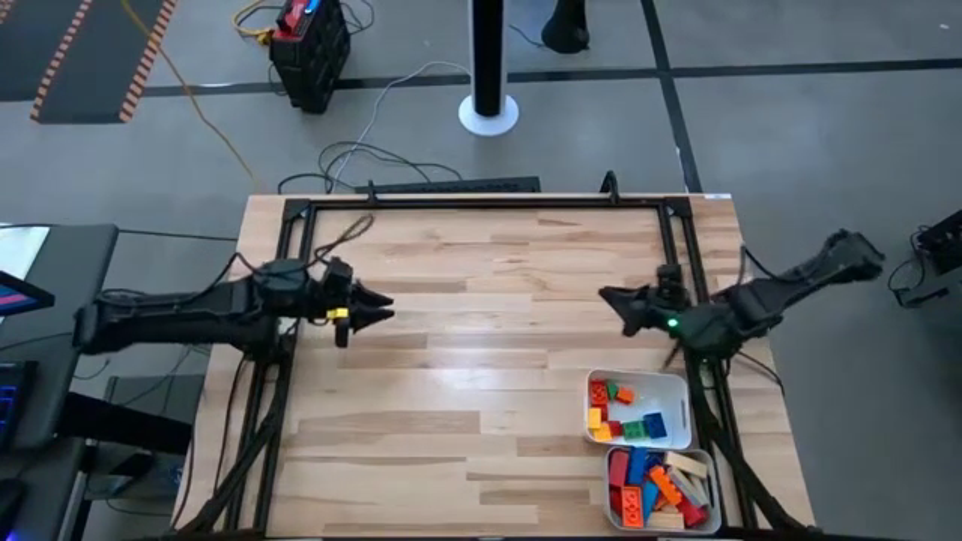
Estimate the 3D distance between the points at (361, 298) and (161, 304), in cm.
31.5
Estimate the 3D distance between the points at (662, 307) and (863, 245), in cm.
36.1
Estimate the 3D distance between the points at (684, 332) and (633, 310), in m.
0.108
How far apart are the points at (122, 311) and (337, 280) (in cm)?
33.1
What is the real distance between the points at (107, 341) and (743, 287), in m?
1.011
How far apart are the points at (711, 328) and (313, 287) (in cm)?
64.0
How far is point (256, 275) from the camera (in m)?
0.738
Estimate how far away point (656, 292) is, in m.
0.834
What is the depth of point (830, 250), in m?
0.753
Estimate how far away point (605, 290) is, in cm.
84.2
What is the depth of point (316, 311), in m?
0.821
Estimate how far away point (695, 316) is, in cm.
69.3
